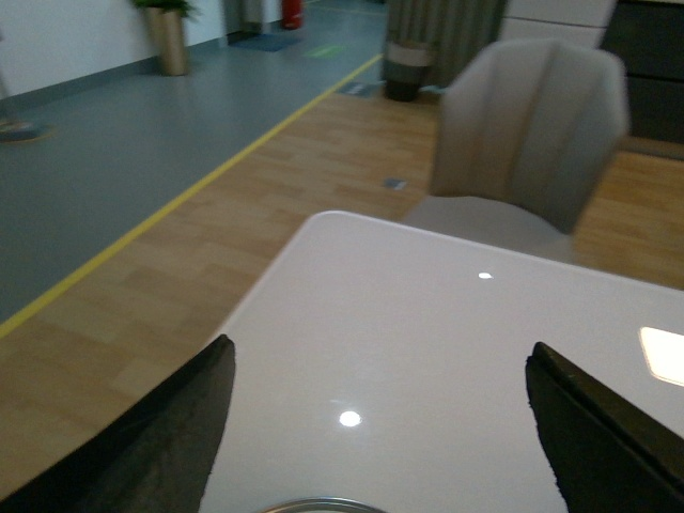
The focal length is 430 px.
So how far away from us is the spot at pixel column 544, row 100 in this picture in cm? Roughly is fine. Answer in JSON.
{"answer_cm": 116}
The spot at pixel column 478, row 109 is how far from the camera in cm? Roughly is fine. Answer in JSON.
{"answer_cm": 121}
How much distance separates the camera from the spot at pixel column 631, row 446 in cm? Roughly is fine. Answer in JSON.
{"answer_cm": 7}
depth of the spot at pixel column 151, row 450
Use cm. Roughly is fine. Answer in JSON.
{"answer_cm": 6}
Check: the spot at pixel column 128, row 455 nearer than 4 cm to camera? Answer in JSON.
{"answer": false}
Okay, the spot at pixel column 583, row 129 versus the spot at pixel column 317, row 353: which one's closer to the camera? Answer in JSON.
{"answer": "spot at pixel column 317, row 353"}
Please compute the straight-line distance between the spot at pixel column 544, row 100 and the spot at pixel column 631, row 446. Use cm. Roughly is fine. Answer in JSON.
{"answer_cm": 130}
